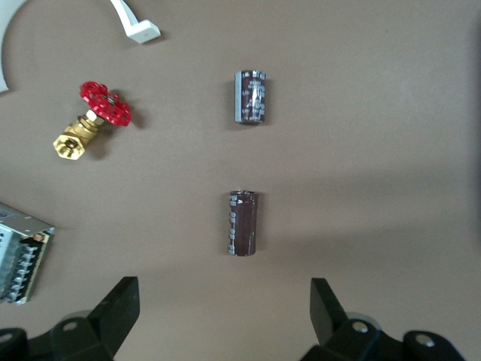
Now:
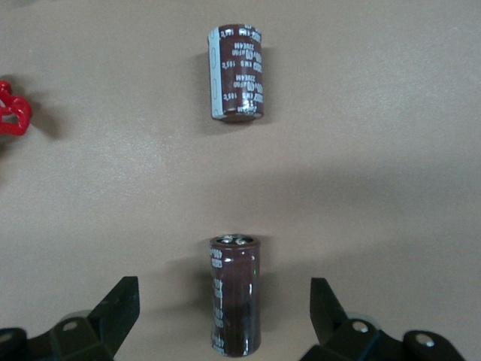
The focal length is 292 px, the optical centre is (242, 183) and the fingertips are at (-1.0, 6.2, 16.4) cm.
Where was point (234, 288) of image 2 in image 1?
[241, 218]
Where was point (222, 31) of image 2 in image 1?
[243, 73]
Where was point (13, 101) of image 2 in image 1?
[122, 106]
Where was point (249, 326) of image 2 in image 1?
[249, 240]
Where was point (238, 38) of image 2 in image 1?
[252, 78]
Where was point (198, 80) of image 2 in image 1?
[227, 97]
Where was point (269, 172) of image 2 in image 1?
[267, 154]
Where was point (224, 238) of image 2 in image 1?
[238, 191]
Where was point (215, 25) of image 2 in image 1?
[239, 64]
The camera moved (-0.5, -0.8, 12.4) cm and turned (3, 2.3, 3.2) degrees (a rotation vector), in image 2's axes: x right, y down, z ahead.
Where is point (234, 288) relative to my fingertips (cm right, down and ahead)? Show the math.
In image 1: (241, 218)
Lens distortion: small
Without the rotation = (241, 218) rotated by (-3, -2.3, -3.2) degrees = (232, 234)
Parallax in y = 234 - 288 = -54 px
Pixels from centre = 234 - 183 = 51 px
Depth = (focal length * move down - pixels from centre * move ahead) / parallax = (292 * (-0.8) - 51 * 12.4) / (-54) = (-233.6 - 632.4) / (-54) = -866 / (-54) = 16.0 cm
Right of the camera = (x - centre x) * depth / focal length = (234 - 242) * 16.0 / 292 = -0.4 cm
Down from the camera = (y - centre y) * depth / focal length = (288 - 183) * 16.0 / 292 = 5.8 cm
From the fingertips = (right, down, depth) - fingertips = (-0.4, 5.8, 16.0) - (-1.0, 6.2, 16.4) = (0.6, -0.4, -0.4) cm
Between the fingers? yes
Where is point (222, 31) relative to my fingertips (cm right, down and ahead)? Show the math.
In image 1: (243, 73)
Lens distortion: small
Without the rotation = (243, 73) rotated by (-3, -2.3, -3.2) degrees = (226, 90)
Parallax in y = 90 - 31 = 59 px
Pixels from centre = 90 - 183 = -93 px
Depth = (focal length * move down - pixels from centre * move ahead) / parallax = (292 * (-0.8) - (-93) * 12.4) / 59 = (-233.6 - (-1153.2)) / 59 = 919.6 / 59 = 15.6 cm
Right of the camera = (x - centre x) * depth / focal length = (222 - 242) * 15.6 / 292 = -1.1 cm
Down from the camera = (y - centre y) * depth / focal length = (31 - 183) * 15.6 / 292 = -8.1 cm
From the fingertips = (right, down, depth) - fingertips = (-1.1, -8.1, 15.6) - (-1.0, 6.2, 16.4) = (-0.1, -14.3, -0.8) cm
Between the fingers? no
